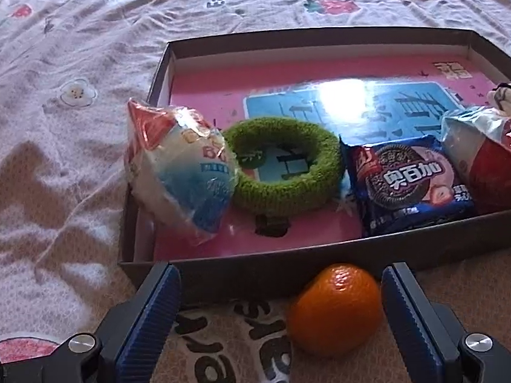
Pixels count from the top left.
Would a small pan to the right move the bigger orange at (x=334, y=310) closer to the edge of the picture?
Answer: no
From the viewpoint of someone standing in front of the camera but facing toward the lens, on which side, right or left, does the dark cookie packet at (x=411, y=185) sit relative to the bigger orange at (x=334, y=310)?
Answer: left
